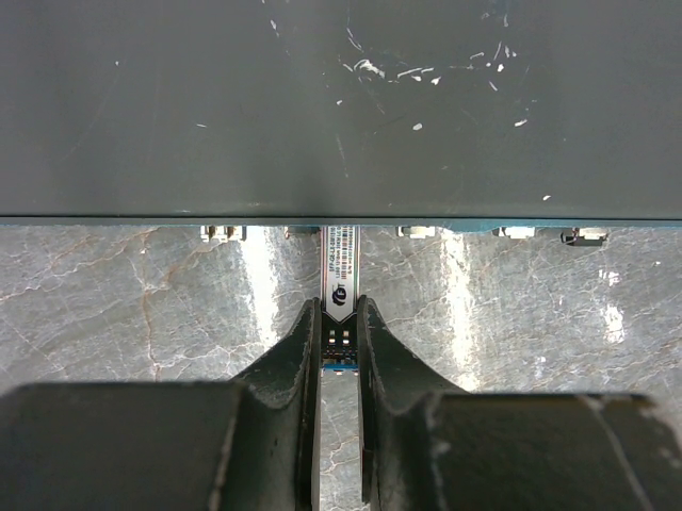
Which one is closer to the lens, the spot at (0,102) or the spot at (604,259), in this image?

spot at (0,102)

How far is the spot at (412,385) from me, looking through this camera? Report lengths in centimetres.

7.5

Depth-wise, how much farther is the spot at (167,286) than the spot at (378,175)? Report lengths in centimetres.

4.7

Distance of the spot at (382,331) from the lens? Report lengths in centimetres.

10.9

what depth is the spot at (384,397) at
Report lengths in centimetres.

6.6

Measure the spot at (0,102) to the spot at (604,259), straight line. Report lengths in centimetres.

22.4

